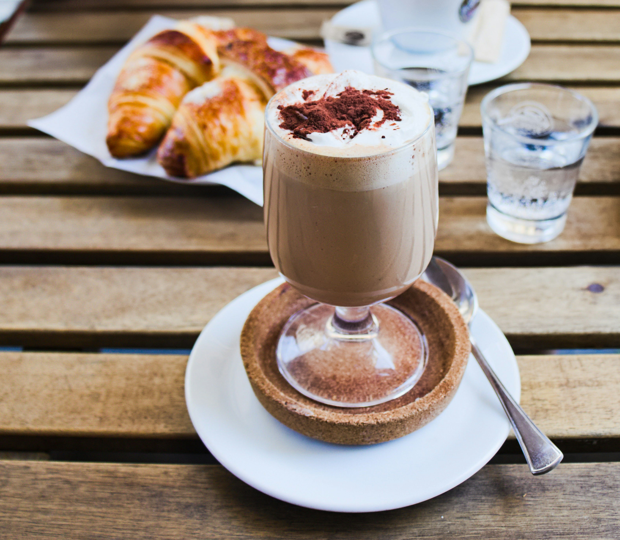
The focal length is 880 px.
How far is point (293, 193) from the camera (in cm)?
37.7
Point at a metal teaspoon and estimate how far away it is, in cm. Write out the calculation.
Location: (514, 413)
Edge pixels: (434, 257), (548, 470)
Apparent span = sqrt((548 - 434)^2 + (470 - 257)^2) = 242 px
True span ≈ 10.6 cm
Distance from the camera = focal length * true span / apparent span = 880 * 10.6 / 242 = 38.5 cm
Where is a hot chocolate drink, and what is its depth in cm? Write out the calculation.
Location: (351, 186)
Edge pixels: (347, 71), (353, 305)
Apparent span = sqrt((353 - 347)^2 + (305 - 71)^2) = 234 px
True span ≈ 10.0 cm
Distance from the camera = focal length * true span / apparent span = 880 * 10.0 / 234 = 37.6 cm
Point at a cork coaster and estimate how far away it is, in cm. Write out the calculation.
Location: (367, 417)
Edge pixels: (248, 374), (465, 365)
Apparent span = sqrt((465 - 248)^2 + (374 - 365)^2) = 217 px
True span ≈ 9.8 cm
Distance from the camera = focal length * true span / apparent span = 880 * 9.8 / 217 = 39.7 cm
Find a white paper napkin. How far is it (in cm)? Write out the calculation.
Location: (95, 121)
Edge pixels: (70, 100), (262, 173)
Apparent span = sqrt((262 - 70)^2 + (173 - 100)^2) = 205 px
True span ≈ 14.2 cm
Distance from the camera = focal length * true span / apparent span = 880 * 14.2 / 205 = 61.0 cm
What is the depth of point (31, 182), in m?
0.569
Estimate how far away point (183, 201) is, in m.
0.555
